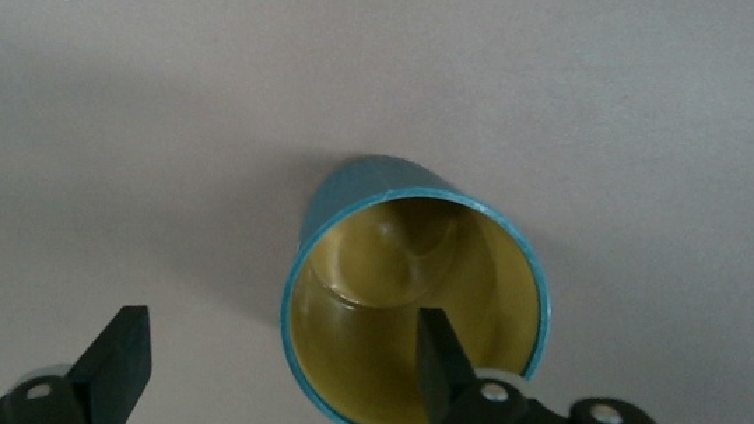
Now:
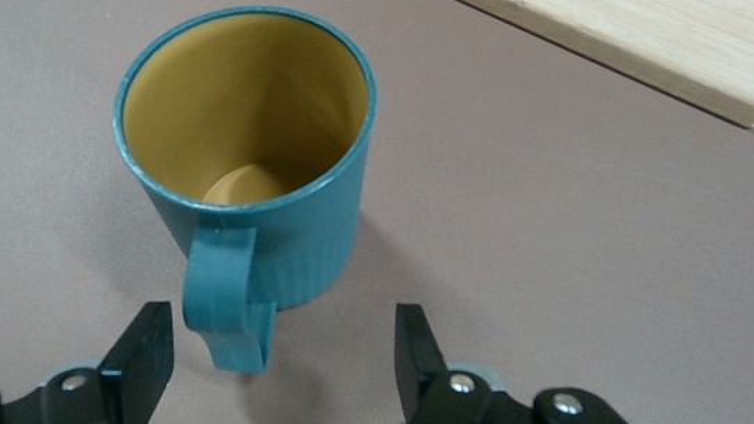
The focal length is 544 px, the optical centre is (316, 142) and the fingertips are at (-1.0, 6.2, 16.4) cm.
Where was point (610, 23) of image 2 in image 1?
out of view
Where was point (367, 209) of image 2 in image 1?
[461, 187]
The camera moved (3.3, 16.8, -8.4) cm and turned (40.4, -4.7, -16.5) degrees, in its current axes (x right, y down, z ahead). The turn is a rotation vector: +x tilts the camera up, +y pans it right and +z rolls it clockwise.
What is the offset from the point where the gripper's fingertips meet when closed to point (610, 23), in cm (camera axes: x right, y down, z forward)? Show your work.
In image 1: out of view, so can't triangulate
Estimated depth ~ 30.4 cm
Right of the camera ~ 16.6 cm
Down from the camera ~ -6.7 cm
Offset = (right, down, depth) - fingertips = (16.6, -6.7, 30.4) - (-1.0, 6.2, 16.4) = (17.6, -12.9, 14.0) cm
Between the fingers? no
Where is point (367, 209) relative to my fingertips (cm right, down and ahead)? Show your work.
In image 1: (461, 187)
Lens distortion: small
Without the rotation = (461, 187) rotated by (-40.4, 4.7, 16.5) degrees = (487, 775)
Parallax in y = 775 - 209 = 566 px
Pixels from centre = 775 - 142 = 633 px
Depth = (focal length * move down - pixels from centre * move ahead) / parallax = (544 * 16.8 - 633 * (-8.4)) / 566 = (9139.2 - (-5317.2)) / 566 = 14456.4 / 566 = 25.5 cm
Right of the camera = (x - centre x) * depth / focal length = (367 - 316) * 25.5 / 544 = 2.4 cm
Down from the camera = (y - centre y) * depth / focal length = (209 - 142) * 25.5 / 544 = 3.1 cm
Offset = (right, down, depth) - fingertips = (2.4, 3.1, 25.5) - (-1.0, 6.2, 16.4) = (3.4, -3.1, 9.1) cm
Between the fingers? no
